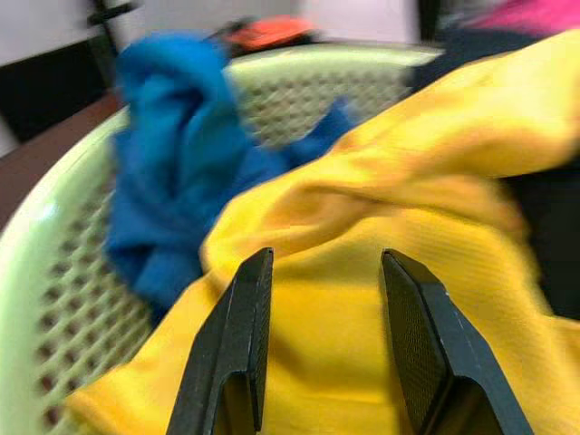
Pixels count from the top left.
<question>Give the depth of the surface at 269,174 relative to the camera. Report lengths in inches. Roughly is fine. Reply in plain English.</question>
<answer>The distance from the camera to the surface at 269,174 is 8 inches.</answer>
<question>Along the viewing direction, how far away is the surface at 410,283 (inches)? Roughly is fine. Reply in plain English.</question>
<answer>The distance between the camera and the surface at 410,283 comes out to 4 inches.</answer>
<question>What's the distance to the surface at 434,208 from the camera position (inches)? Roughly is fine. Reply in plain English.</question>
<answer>The distance between the camera and the surface at 434,208 comes out to 5 inches.</answer>
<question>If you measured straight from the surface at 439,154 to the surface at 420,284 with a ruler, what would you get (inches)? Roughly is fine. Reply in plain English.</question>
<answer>The surface at 439,154 and the surface at 420,284 sit about 2 inches from each other.</answer>
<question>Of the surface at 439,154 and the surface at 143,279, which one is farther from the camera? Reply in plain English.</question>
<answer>In this photo, of the surface at 143,279 and the surface at 439,154, the more distant one is the surface at 143,279.</answer>
